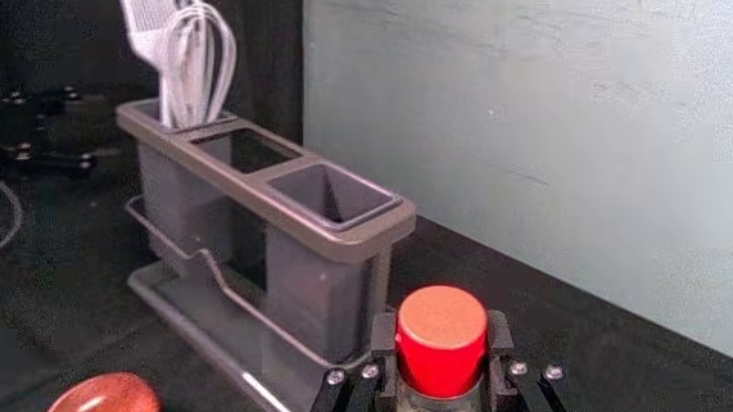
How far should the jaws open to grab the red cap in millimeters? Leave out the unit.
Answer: 25
